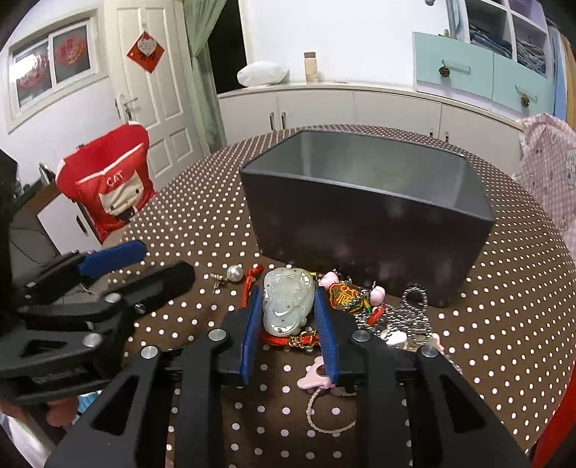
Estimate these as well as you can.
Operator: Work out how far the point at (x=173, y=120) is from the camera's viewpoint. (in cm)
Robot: around 165.4 centimetres
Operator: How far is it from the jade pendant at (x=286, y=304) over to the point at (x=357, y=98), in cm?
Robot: around 94.5 centimetres
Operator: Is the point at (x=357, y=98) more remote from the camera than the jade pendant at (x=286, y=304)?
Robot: yes
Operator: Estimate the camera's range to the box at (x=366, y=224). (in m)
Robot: around 0.106 metres
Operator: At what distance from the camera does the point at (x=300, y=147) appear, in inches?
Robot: around 5.9 inches
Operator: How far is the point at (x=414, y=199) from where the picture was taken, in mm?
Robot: around 87 millimetres
